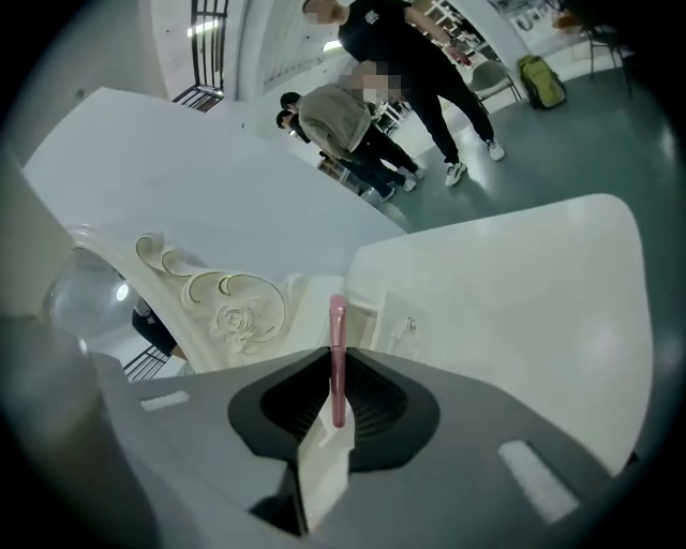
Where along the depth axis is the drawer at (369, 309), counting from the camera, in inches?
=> 6.6 inches
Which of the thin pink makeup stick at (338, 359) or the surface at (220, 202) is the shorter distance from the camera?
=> the thin pink makeup stick at (338, 359)
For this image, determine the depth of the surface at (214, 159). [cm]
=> 27.6 centimetres
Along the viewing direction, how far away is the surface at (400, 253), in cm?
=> 26.2 centimetres
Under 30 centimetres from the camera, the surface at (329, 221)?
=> no
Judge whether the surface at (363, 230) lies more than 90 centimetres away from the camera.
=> no
